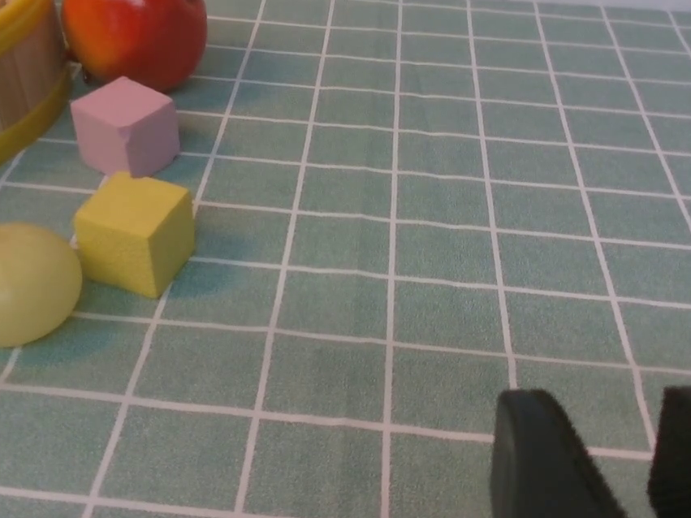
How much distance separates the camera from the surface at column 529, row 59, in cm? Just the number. 47.7
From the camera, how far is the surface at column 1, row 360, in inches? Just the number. 10.9
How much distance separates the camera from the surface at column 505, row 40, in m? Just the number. 0.494
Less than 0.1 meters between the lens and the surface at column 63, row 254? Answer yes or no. No.
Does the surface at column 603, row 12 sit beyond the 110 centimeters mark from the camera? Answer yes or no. No.
